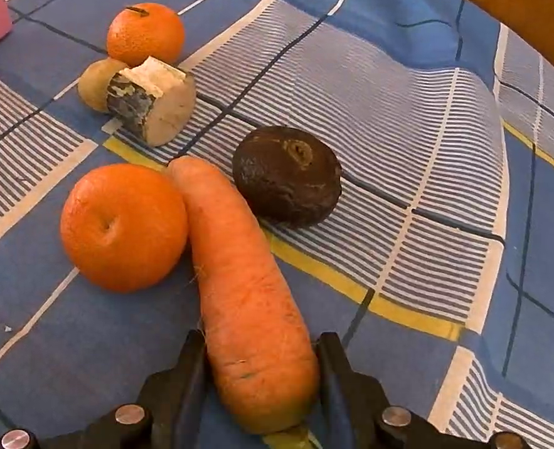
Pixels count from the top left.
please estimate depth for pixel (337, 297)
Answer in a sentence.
I'd say 0.14 metres.

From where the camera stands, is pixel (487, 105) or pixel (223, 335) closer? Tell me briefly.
Going with pixel (223, 335).

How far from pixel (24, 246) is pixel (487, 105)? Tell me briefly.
~0.24 metres

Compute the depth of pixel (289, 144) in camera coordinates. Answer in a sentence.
I'd say 0.14 metres.

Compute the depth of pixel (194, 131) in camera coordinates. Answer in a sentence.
The depth is 0.17 metres.

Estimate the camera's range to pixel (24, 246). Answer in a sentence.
Pixel (24, 246) sits about 0.12 metres away.

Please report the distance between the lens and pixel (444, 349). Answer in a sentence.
It's 0.12 metres away.

